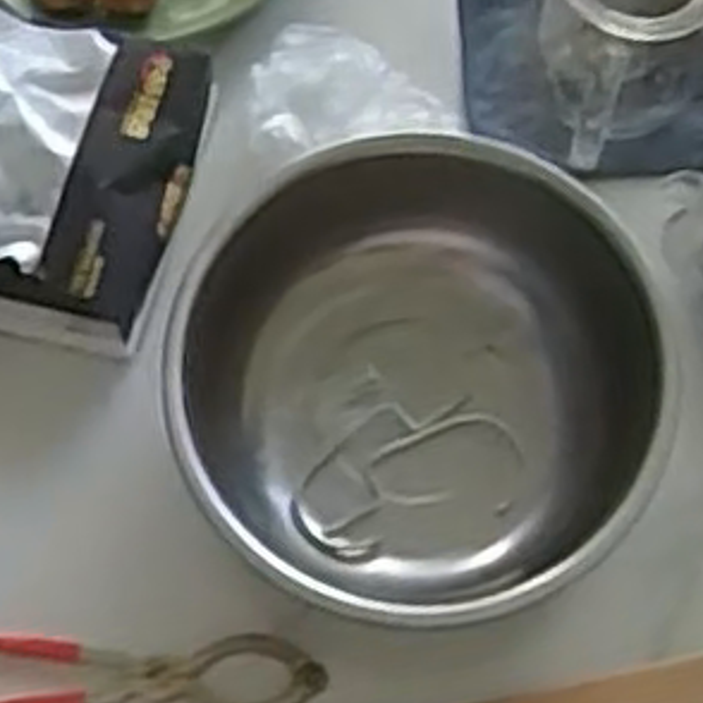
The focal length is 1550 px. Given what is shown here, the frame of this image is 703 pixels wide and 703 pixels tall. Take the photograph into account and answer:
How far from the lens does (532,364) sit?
770 millimetres

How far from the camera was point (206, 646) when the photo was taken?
0.722 meters

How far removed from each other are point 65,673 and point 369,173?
0.269 meters

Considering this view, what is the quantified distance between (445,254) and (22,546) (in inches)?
9.61

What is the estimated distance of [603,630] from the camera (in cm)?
73.6

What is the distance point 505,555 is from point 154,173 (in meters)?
0.250

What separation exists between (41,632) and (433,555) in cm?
18.4

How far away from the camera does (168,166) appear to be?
0.764m

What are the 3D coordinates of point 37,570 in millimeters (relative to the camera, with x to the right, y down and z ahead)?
(-145, 100, 732)

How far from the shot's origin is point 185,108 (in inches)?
30.34

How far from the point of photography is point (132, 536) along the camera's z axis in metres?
0.734

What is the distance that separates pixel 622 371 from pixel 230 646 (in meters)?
0.227

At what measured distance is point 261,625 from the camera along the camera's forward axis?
2.378ft

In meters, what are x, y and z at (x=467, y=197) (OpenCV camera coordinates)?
(0.056, -0.074, 0.742)

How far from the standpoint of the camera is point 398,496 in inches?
29.65

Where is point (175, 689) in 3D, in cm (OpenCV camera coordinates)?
(-7.9, 15.2, 71.8)

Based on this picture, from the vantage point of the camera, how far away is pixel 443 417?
2.505 feet

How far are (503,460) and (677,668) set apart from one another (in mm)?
125
